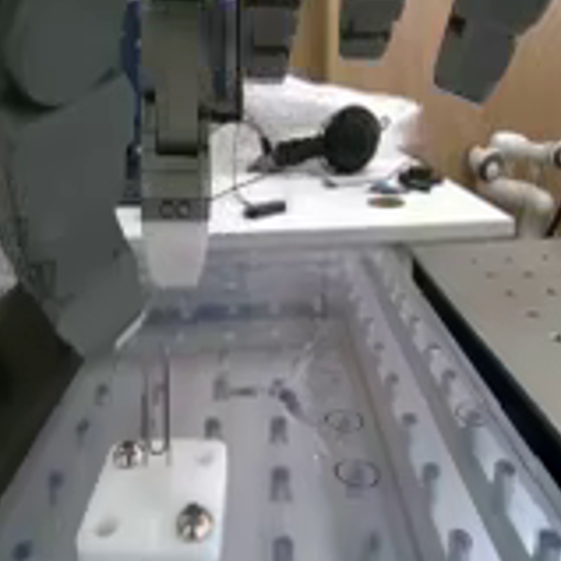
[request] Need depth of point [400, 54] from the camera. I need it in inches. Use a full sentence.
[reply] From the viewpoint of this photo, point [400, 54] is 91.0 inches away.
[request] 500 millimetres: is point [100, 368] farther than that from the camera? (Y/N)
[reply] N
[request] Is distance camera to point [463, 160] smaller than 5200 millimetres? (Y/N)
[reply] Y
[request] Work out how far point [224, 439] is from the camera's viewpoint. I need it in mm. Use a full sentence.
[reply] In camera coordinates, point [224, 439] has a depth of 177 millimetres.
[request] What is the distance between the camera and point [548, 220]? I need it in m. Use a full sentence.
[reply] Along the camera's viewing axis, point [548, 220] is 2.320 metres out.
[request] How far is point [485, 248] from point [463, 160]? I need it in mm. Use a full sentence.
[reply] distance from point [485, 248] to point [463, 160] is roughly 2276 millimetres
